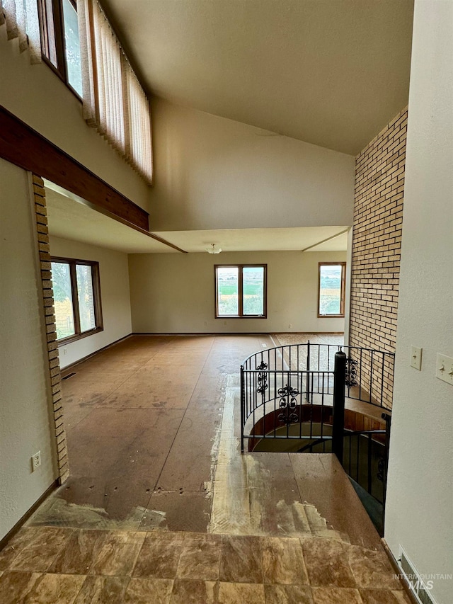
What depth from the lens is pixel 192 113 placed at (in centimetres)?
370

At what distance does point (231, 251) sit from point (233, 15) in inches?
182

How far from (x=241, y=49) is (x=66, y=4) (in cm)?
163

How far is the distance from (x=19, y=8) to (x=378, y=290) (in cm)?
398

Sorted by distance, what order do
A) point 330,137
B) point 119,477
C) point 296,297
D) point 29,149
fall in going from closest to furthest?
point 29,149 < point 119,477 < point 330,137 < point 296,297

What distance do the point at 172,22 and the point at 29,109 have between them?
1.83 metres

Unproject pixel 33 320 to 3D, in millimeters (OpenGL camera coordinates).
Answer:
(-1332, -127, -1676)

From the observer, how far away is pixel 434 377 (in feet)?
3.75

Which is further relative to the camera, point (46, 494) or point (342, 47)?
point (342, 47)

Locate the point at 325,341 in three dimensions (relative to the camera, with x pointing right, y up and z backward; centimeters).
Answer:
(250, -100, -610)

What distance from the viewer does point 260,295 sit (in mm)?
6887

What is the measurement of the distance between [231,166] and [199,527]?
163 inches

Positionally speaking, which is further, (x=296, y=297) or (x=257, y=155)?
(x=296, y=297)

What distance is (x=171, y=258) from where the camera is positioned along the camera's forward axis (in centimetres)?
678

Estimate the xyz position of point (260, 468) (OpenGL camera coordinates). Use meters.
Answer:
(0.30, -1.44, -2.09)

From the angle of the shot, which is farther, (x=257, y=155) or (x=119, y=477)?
(x=257, y=155)

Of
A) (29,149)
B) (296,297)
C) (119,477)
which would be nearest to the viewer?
(29,149)

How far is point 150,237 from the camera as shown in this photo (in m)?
4.29

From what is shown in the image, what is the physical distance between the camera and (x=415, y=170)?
1281 mm

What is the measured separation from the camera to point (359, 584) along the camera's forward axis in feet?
4.19

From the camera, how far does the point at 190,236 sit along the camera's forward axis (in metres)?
4.34

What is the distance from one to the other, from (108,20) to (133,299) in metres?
5.47

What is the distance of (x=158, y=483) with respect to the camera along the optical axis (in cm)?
193
